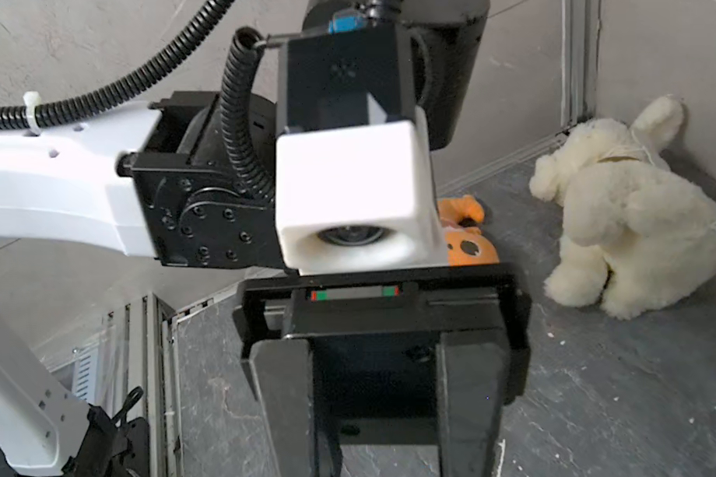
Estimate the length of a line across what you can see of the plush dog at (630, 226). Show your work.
True span ≈ 21.0 cm
Edges: (576, 126), (672, 303)
Apparent span = √((672 - 576)² + (303 - 126)²) = 201 px
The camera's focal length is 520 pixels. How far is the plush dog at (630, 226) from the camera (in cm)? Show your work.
Depth = focal length · true span / apparent span = 520 · 21.0 / 201 = 54.3 cm
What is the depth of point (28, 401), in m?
0.422
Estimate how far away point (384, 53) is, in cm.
11.6
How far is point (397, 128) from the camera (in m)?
0.109
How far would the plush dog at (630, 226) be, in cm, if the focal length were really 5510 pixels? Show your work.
Depth = focal length · true span / apparent span = 5510 · 21.0 / 201 = 575.7 cm
